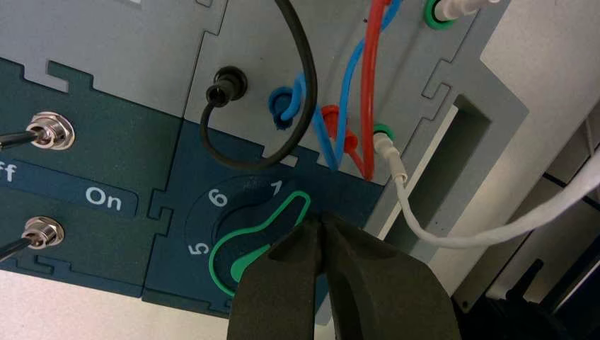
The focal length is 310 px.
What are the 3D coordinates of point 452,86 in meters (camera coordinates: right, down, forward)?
(0.067, -0.038, 0.134)

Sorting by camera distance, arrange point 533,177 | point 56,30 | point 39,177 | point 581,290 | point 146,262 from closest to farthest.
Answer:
point 56,30 < point 39,177 < point 146,262 < point 533,177 < point 581,290

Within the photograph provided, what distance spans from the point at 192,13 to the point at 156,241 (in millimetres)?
109

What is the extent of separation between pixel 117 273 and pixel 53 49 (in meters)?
0.11

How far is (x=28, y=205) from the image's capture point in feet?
0.47

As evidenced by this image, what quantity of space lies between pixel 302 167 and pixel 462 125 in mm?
88

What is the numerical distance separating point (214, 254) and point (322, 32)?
0.346 ft

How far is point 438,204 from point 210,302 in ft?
0.45

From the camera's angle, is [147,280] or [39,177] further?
[147,280]

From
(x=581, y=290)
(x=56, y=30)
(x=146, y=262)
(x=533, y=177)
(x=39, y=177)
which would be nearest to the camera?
(x=56, y=30)

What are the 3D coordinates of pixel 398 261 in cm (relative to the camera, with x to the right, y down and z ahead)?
(2.8, 2.5, 8.6)

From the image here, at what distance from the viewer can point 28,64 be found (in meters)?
0.12

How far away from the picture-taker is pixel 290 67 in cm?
12.7

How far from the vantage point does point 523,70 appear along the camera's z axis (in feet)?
0.73

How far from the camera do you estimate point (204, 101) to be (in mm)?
130

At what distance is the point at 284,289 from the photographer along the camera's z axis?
0.07 meters

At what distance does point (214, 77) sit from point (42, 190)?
3.88 inches

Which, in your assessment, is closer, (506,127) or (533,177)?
(506,127)

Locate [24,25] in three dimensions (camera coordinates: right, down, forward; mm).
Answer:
(-103, -55, 114)

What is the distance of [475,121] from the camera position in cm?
15.1

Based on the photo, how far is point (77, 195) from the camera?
143mm

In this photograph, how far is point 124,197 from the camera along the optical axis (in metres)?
0.14

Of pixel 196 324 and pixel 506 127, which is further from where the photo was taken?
pixel 196 324
